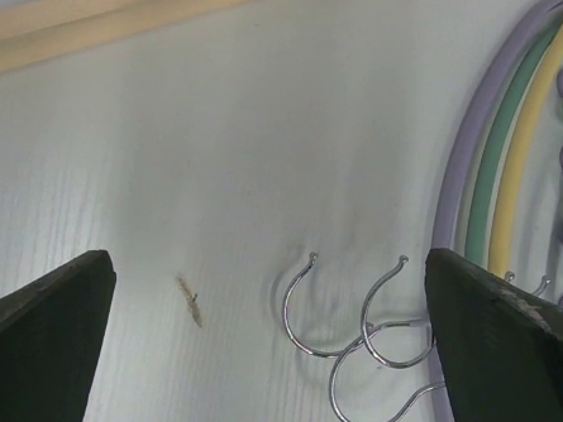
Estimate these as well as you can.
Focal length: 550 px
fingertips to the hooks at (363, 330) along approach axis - 5.3 cm
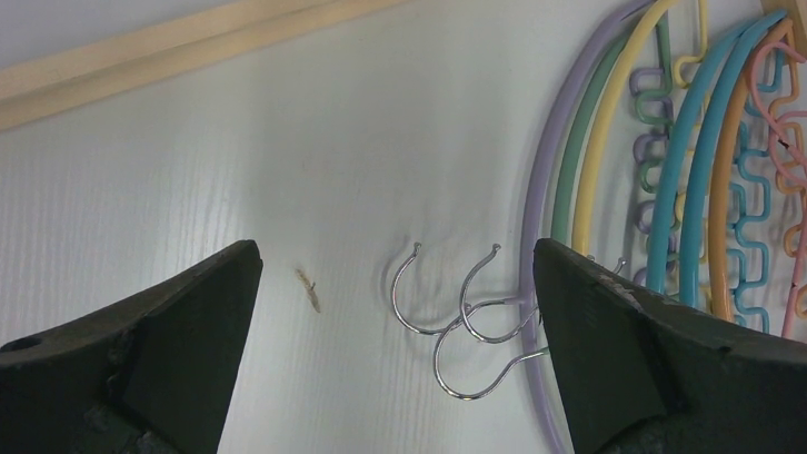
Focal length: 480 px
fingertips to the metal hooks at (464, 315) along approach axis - 5.0 cm
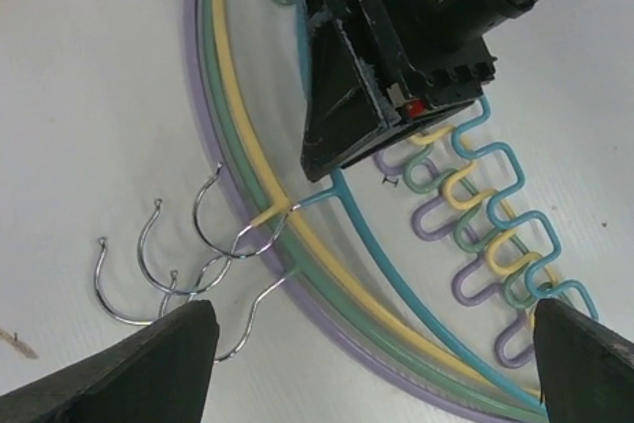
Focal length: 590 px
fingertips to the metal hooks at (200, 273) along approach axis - 11.3 cm
